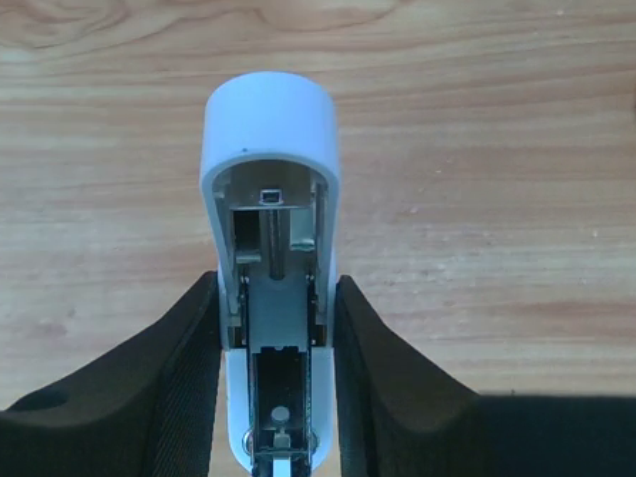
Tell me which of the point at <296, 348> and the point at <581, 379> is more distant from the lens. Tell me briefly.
Probably the point at <581, 379>.
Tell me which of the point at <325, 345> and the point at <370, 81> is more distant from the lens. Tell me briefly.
Probably the point at <370, 81>.
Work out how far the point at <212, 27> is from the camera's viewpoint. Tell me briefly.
It's 190 mm away.
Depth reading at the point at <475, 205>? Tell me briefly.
It's about 207 mm away.
